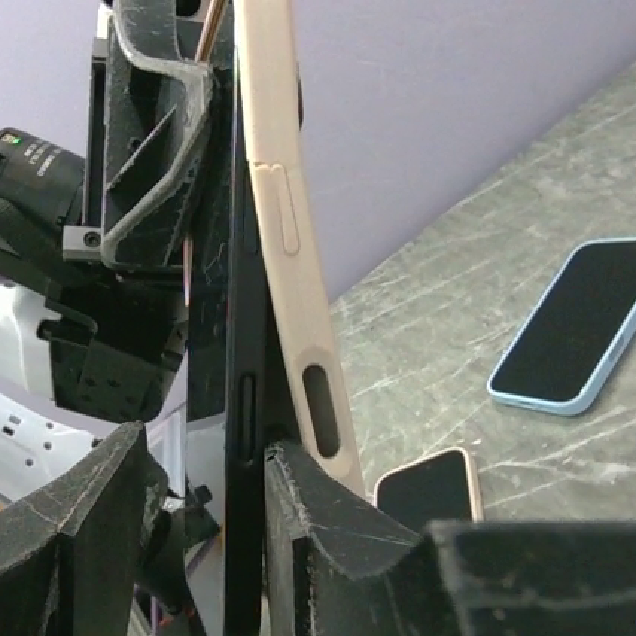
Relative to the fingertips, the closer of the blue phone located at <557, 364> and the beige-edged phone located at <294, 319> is the beige-edged phone.
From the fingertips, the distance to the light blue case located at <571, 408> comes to 33.7 cm.
